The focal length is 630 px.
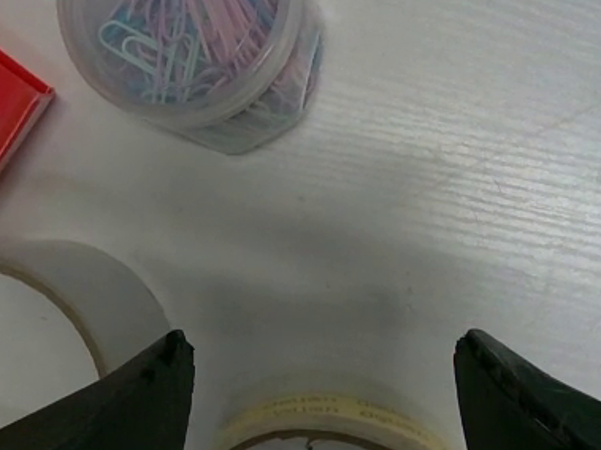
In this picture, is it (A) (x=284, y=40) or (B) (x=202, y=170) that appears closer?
(A) (x=284, y=40)

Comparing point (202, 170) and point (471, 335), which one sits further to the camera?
point (202, 170)

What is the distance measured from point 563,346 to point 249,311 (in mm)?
98

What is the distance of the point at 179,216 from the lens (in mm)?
201

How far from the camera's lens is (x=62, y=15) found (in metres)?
0.15

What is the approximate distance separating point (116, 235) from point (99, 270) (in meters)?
0.02

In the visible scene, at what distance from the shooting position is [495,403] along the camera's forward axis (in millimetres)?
110

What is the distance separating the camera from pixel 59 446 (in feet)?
0.27

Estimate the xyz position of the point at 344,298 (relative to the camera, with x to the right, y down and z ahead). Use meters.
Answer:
(0.014, 0.023, 0.194)

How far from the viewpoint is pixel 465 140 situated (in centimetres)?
18.7

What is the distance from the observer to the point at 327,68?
19.2cm

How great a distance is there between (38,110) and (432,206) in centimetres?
12.3

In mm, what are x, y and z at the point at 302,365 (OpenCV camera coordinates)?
(1, 45, 197)

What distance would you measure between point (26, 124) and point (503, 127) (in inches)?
5.62

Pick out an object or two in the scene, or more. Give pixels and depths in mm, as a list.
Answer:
- masking tape roll (338, 412): 184 mm

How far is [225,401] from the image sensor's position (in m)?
0.20

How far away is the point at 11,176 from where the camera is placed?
0.21 m
